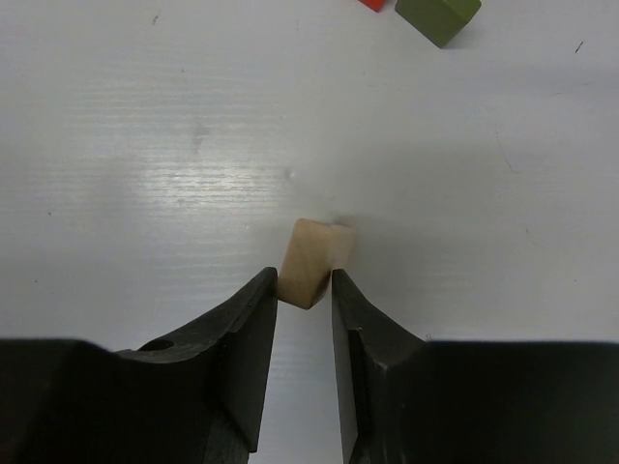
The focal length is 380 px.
To drag a cursor across this photo from the pale tan block at 319,250 to the green block at 439,19, which way would you move the mouse, right or left?

right

Which would be the incorrect pick if the instruction was 'take the one on the left in this view', the green block at 439,19 or the pale tan block at 319,250?

the green block

With a dark bar growing down from the image's top, would the green block at 439,19 stay uncovered longer than the pale tan block at 319,250?

no

Using top-left origin pixel coordinates, which of the green block at 439,19 or the pale tan block at 319,250 has the minimum vertical coordinate?

the green block

